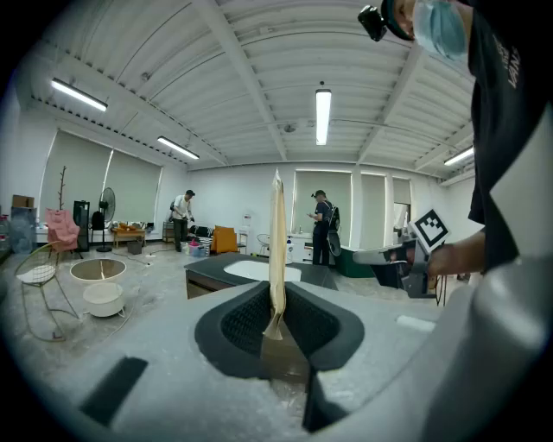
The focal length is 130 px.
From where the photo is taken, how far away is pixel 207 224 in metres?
3.974

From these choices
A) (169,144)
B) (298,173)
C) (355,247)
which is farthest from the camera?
(298,173)

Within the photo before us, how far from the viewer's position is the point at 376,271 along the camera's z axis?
22.1cm

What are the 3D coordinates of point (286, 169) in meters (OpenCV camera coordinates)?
(0.307, -1.409, 3.595)

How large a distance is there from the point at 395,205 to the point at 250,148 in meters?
4.270

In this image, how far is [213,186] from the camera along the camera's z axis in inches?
160.53

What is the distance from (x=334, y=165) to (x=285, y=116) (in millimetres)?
2007

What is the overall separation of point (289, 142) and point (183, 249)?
3.820 meters

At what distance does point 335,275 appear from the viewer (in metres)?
2.480

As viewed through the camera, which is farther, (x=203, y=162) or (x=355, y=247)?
(x=203, y=162)

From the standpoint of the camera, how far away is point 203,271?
62.8 centimetres

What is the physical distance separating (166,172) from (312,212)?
192.39 inches

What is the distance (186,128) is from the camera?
87.16 inches

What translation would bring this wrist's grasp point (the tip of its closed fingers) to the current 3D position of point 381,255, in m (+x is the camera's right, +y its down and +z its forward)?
(0.185, 0.013, 0.085)

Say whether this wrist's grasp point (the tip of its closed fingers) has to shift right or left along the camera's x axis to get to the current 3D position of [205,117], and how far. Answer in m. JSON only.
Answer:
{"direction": "left", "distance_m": 1.385}

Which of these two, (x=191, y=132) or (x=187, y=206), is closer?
(x=191, y=132)

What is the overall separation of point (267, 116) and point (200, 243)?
3.320 meters

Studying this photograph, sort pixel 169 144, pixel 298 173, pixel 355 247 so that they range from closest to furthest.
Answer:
pixel 169 144 → pixel 355 247 → pixel 298 173

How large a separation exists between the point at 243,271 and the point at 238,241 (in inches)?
116.61

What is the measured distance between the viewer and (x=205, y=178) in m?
4.212

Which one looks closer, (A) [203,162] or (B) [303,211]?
(B) [303,211]

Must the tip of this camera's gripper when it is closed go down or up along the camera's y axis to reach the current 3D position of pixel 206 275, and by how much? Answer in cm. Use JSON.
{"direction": "down", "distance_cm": 24.2}

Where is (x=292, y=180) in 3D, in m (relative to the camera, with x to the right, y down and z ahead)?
(0.466, -1.056, 3.532)

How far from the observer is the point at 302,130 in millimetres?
2353

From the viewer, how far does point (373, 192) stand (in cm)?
302.4

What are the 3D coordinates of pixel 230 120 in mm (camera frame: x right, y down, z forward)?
(-890, -1931, 2126)

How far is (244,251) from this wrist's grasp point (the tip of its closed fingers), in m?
3.403
